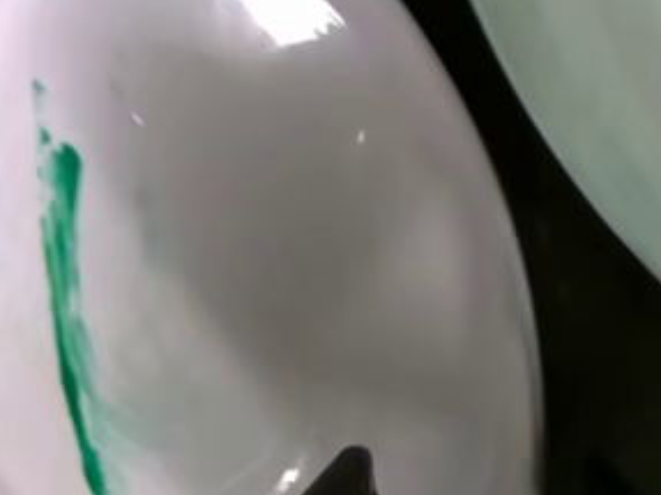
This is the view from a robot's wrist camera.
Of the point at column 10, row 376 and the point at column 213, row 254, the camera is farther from the point at column 10, row 376.
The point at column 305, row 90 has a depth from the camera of 12.2 centimetres.
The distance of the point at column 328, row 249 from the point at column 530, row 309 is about 3.4 centimetres.
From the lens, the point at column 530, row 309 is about 11.3 centimetres away.
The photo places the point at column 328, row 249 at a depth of 12.4 centimetres.
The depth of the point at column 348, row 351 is 12.7 centimetres.
